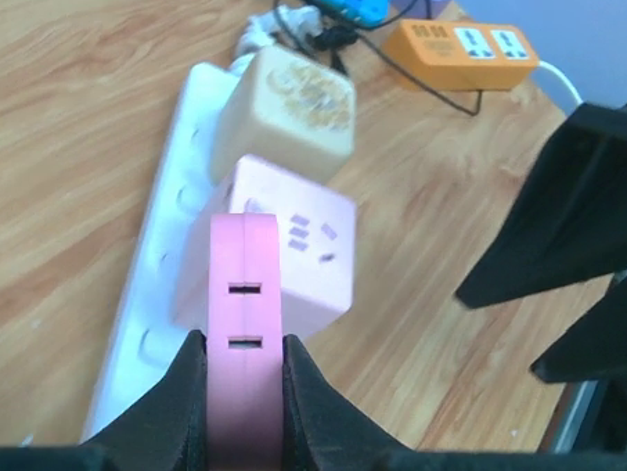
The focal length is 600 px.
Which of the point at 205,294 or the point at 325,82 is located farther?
the point at 325,82

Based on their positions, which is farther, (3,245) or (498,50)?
(498,50)

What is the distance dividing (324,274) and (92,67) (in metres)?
0.211

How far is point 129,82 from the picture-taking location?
0.364 m

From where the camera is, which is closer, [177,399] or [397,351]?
[177,399]

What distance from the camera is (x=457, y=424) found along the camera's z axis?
1.186ft

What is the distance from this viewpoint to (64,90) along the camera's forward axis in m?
0.335

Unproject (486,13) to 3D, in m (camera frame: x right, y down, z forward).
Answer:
(0.183, -0.237, 0.673)

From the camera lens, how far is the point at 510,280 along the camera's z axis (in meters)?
0.229

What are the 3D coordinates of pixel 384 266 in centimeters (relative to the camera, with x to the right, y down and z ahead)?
(4.5, 2.1, 39.7)

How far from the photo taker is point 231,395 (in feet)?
0.395

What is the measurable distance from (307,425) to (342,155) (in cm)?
21.6

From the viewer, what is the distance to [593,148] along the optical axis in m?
0.229

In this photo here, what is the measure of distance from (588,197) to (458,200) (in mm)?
253

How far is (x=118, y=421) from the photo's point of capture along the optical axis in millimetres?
87

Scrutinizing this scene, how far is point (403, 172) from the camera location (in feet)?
1.501

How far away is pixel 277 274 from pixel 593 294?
17.33 inches
